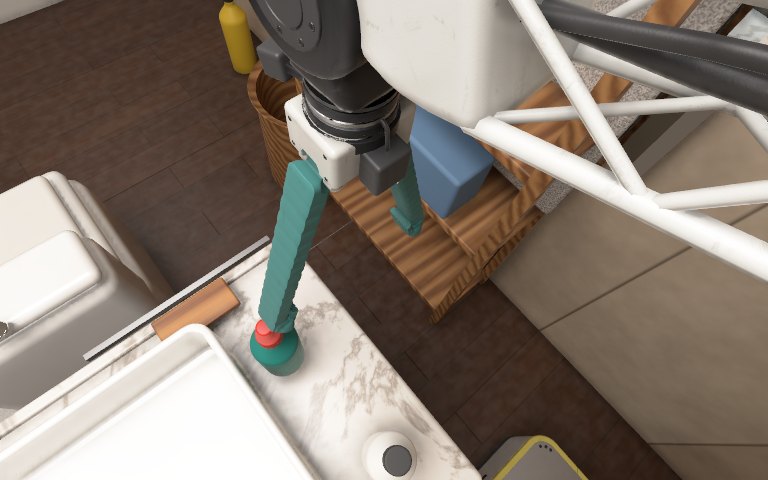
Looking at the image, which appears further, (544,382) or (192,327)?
(544,382)

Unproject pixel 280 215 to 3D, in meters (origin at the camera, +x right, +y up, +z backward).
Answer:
(-0.090, 0.021, -0.377)

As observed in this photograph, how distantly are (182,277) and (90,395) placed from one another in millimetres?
1065

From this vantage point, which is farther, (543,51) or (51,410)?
(51,410)

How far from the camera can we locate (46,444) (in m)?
0.578

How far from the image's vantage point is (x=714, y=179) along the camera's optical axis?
0.792 meters

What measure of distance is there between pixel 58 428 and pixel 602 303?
1.249 meters

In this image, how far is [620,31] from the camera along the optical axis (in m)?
0.124

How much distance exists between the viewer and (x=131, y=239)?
1404 millimetres

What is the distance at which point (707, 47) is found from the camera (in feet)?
0.364

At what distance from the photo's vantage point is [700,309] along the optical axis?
0.983m

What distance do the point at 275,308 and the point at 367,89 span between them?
1.010ft

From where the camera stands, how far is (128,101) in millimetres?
1878

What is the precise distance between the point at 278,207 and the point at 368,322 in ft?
1.922

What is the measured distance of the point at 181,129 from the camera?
6.043 feet

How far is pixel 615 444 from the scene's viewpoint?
4.800 ft

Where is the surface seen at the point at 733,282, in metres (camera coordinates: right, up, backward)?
(0.712, -0.087, -0.881)

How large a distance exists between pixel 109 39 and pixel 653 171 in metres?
2.295

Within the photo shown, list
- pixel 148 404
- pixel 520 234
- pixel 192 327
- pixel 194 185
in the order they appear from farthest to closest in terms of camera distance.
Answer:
pixel 194 185, pixel 520 234, pixel 148 404, pixel 192 327

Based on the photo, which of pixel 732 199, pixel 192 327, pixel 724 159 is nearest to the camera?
pixel 732 199

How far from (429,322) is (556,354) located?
0.476 m

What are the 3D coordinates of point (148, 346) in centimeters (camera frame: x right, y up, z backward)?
(-38.4, -17.4, -70.5)

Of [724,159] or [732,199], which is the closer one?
[732,199]
